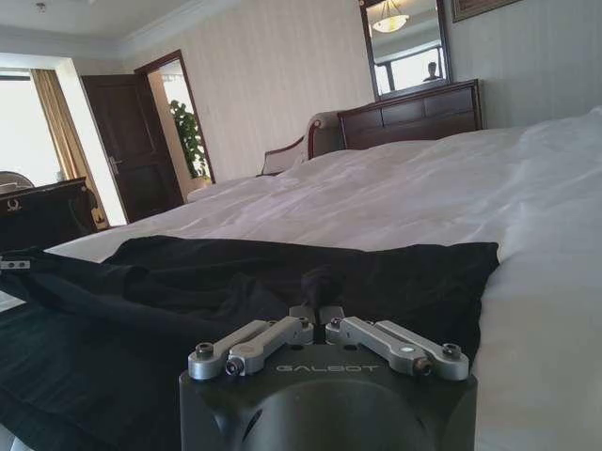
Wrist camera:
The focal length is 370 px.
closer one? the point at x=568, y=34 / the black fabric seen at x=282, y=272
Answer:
the black fabric seen at x=282, y=272
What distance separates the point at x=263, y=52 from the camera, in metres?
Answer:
About 3.960 m.
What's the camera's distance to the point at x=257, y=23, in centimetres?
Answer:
Estimated at 388.8 cm.
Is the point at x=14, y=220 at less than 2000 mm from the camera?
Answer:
Nope
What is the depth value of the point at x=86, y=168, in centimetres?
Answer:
That's 479.0 cm.
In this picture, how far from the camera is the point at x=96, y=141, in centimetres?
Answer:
It's 450.5 cm away.
